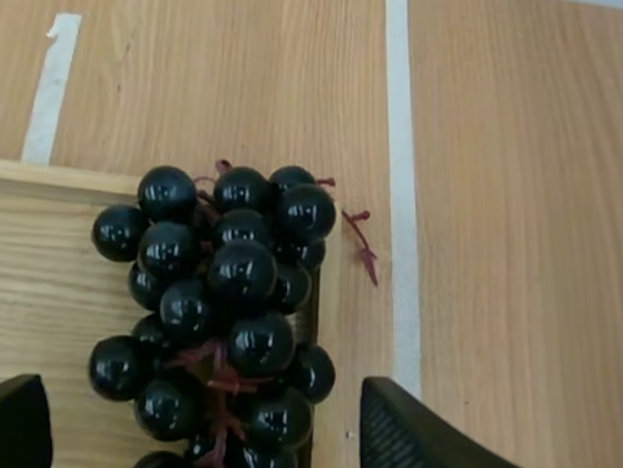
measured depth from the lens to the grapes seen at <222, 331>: 0.176 meters
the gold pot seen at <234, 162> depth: Not in frame
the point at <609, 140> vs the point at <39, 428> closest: The point at <39, 428>
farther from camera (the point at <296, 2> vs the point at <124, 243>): The point at <296, 2>
